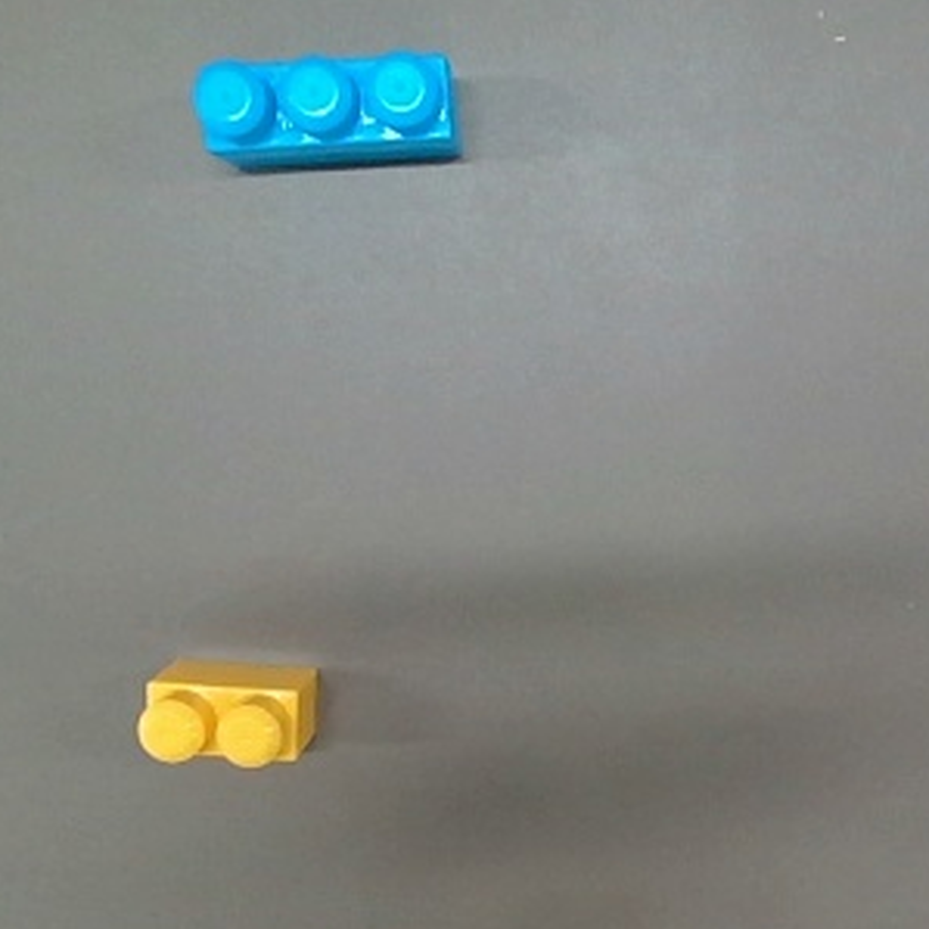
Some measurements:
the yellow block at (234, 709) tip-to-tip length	68 mm
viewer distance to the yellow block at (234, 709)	486 mm
